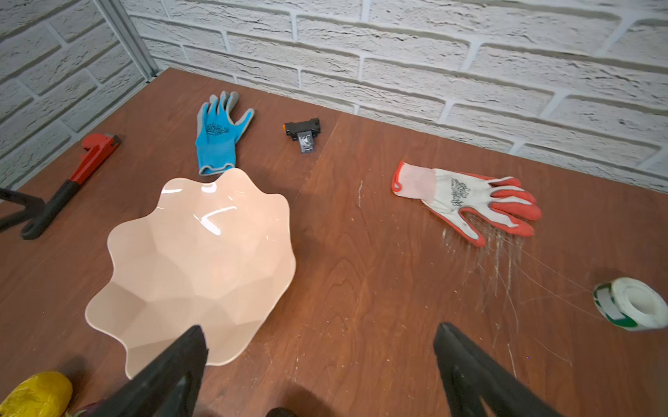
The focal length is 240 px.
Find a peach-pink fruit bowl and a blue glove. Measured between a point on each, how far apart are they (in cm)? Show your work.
Peach-pink fruit bowl: pixel (205, 264), depth ≈ 35.3 cm
Blue glove: pixel (219, 132), depth ≈ 49.9 cm
Offset across the image ≈ 23.0 cm
Depth offset = 49.9 - 35.3 = 14.6 cm
Total distance = sqrt(offset across the image^2 + depth offset^2) = sqrt(23.0^2 + 14.6^2) = 27.2 cm
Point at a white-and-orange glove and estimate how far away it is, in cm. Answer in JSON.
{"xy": [453, 193], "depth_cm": 39.2}
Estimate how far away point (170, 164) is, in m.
0.471
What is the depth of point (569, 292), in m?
0.318
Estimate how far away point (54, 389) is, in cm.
26.6
